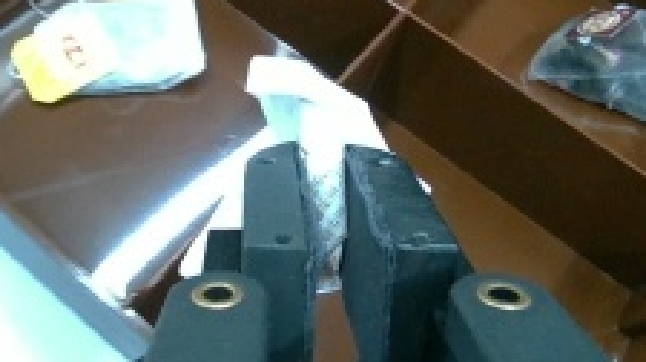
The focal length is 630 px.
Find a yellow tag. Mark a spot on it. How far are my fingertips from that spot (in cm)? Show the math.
Where the fingertips would meet: at (320, 205), depth: about 11.4 cm
Yellow tag: at (67, 56), depth: about 21.7 cm
Forward = object depth - fingertip depth = 21.7 - 11.4 = 10.3 cm
Right of the fingertips: about -7.9 cm
Down from the fingertips: about -4.5 cm
Total distance = sqrt(forward^2 + right^2 + down^2) = sqrt(10.3^2 + (-7.9)^2 + (-4.5)^2) = 13.7 cm
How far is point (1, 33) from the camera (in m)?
0.23
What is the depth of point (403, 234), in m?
0.08
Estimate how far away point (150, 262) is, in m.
0.20
